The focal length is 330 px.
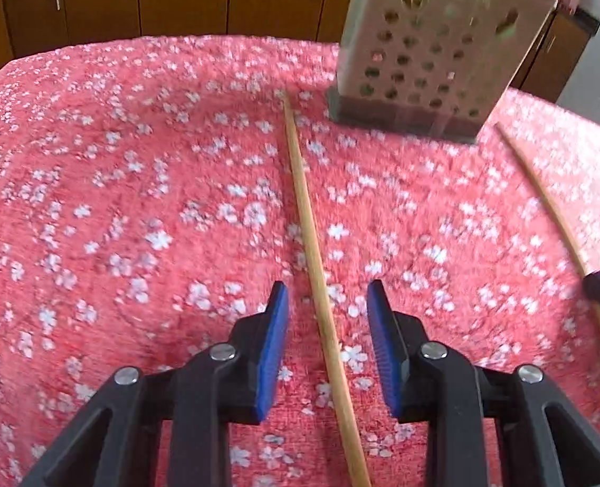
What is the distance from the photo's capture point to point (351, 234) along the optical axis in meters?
0.168

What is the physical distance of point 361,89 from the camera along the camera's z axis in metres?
0.201

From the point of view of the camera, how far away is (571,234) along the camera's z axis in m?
0.189

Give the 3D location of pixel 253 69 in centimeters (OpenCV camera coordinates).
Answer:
(-4.4, -14.9, 25.1)

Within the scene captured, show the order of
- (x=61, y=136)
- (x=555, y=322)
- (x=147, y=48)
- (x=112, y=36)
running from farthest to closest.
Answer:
(x=112, y=36), (x=147, y=48), (x=61, y=136), (x=555, y=322)

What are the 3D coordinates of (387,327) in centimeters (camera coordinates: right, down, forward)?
(2.5, 2.6, 9.2)

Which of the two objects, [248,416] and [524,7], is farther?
[524,7]

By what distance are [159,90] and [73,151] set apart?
0.087 m

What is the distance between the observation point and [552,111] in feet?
1.090

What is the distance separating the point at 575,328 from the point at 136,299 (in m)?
0.247

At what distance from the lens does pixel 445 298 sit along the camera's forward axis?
0.151m

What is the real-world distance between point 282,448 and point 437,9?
0.235 meters

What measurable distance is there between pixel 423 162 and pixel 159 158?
175mm

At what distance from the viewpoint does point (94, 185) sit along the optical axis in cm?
16.3

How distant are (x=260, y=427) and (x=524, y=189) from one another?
0.245 m

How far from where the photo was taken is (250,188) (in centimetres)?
17.6

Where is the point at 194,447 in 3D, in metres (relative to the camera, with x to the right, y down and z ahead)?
(-0.022, 0.041, 0.053)

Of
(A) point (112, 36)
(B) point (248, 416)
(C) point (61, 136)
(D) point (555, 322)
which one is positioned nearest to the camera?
(B) point (248, 416)

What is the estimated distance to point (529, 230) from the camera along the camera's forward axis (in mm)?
186

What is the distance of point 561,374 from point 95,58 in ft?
1.524

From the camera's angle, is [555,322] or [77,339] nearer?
[77,339]

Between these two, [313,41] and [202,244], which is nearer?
[202,244]

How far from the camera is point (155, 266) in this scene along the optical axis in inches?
5.64
